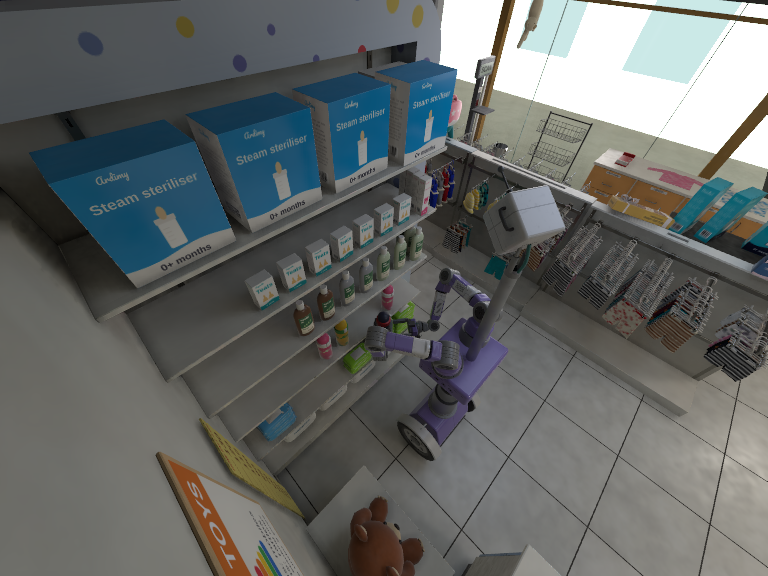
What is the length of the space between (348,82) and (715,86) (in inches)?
303.25

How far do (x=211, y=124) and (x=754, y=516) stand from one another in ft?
12.009

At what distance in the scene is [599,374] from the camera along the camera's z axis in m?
2.670

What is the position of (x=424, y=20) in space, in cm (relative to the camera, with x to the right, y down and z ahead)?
(15.7, -104.0, 120.1)

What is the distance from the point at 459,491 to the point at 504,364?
1.089 meters

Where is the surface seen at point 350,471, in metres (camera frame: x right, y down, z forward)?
(-0.231, 1.263, 2.128)

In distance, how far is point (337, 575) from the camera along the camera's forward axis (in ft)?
4.835

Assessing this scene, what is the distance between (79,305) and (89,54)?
0.533 m

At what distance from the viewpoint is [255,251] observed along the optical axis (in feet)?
4.481

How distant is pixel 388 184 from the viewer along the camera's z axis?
1772 mm

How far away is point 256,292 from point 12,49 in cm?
72.7

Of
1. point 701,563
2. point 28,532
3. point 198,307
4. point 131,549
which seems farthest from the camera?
point 701,563

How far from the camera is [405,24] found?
1.150 metres

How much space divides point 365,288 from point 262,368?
0.621m

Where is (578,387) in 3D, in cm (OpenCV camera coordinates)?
(162.7, 83.2, 258.5)

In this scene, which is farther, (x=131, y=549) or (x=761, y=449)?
(x=761, y=449)

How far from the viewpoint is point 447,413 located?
2002mm

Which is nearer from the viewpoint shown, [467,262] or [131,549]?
[131,549]

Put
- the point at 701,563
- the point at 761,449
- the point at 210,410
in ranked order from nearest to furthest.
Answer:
1. the point at 210,410
2. the point at 701,563
3. the point at 761,449

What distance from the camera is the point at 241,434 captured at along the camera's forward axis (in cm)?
148.5

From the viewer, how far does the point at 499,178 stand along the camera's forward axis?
2.819 m

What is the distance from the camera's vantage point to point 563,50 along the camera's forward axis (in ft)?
20.884

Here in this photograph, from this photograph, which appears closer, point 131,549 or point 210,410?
point 131,549
